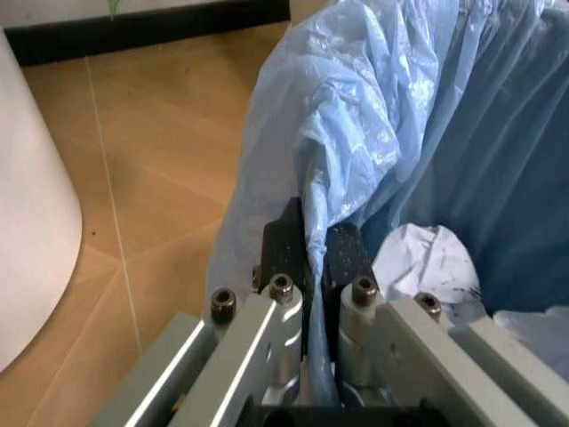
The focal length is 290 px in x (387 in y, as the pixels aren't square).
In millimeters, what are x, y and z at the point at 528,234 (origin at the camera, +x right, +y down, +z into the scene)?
(180, 11, 209)

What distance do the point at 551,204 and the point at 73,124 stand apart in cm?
71.5

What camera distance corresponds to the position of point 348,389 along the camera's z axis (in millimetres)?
94

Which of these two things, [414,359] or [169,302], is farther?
[169,302]

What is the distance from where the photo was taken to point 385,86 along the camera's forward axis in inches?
5.31

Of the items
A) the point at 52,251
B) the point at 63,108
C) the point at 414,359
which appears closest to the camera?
the point at 414,359

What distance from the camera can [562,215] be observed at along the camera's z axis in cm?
19.3

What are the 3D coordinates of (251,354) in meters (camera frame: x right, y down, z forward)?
(-0.007, 0.025, 0.068)

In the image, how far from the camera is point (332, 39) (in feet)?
0.416

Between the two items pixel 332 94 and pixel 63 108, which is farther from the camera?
pixel 63 108

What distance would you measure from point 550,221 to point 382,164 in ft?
0.519

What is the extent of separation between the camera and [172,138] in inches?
23.05

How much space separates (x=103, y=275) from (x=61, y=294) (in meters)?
0.054

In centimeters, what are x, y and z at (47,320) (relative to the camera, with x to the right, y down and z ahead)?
(-32.7, 11.1, 39.5)

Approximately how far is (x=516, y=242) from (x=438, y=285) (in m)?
0.060

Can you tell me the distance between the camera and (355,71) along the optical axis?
122 mm

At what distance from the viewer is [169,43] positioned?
732 millimetres

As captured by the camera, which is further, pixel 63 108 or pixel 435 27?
pixel 63 108

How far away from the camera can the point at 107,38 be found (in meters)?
0.667

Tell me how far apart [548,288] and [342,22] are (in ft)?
0.689

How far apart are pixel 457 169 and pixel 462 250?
5.5 centimetres

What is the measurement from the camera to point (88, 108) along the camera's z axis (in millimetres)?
588

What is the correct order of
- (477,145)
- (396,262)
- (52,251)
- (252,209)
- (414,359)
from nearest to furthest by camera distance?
(414,359)
(252,209)
(477,145)
(396,262)
(52,251)
